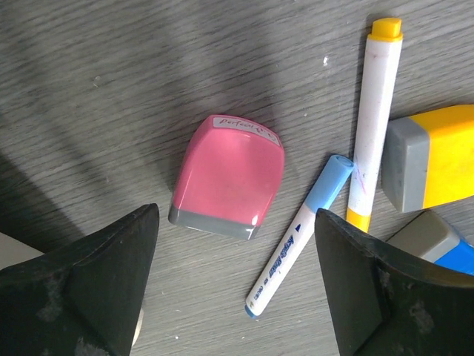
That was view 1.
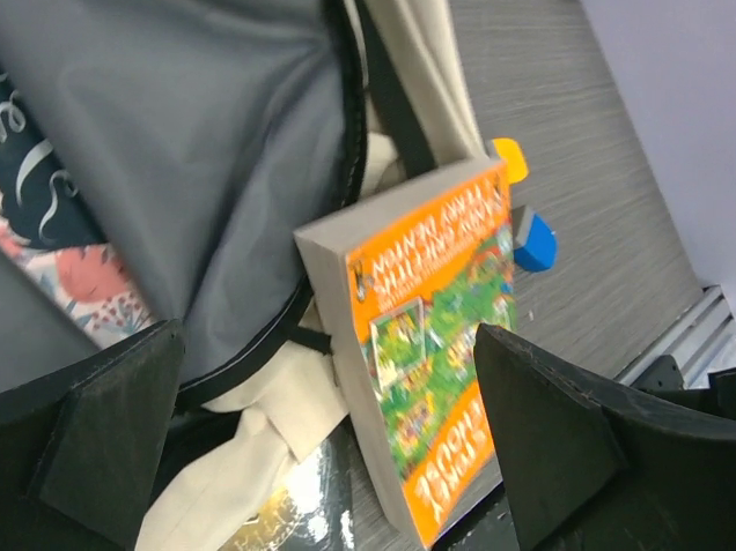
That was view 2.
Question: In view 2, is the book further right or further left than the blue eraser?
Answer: left

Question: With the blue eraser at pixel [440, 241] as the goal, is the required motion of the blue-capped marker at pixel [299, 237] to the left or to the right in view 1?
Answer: right

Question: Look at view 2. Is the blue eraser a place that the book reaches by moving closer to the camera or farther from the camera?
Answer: farther

